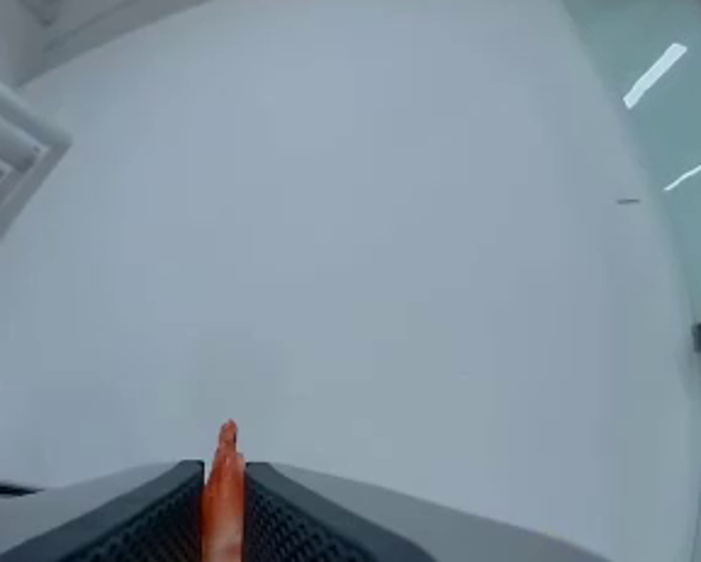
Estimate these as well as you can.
In three-dimensional space, how far apart are pixel x=400, y=132 and pixel x=25, y=334 (m)?
Answer:
1.447 m
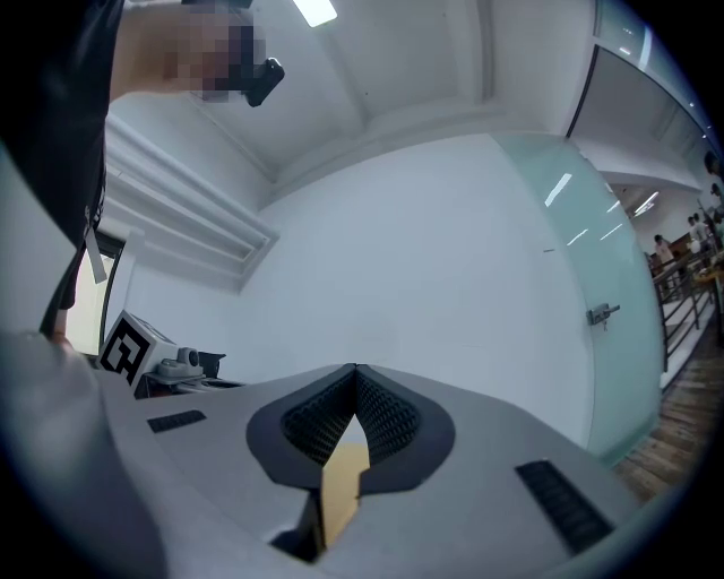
In three-dimensional space, how far apart are pixel x=355, y=183 and pixel x=434, y=145 (m)?
Answer:
0.718 m
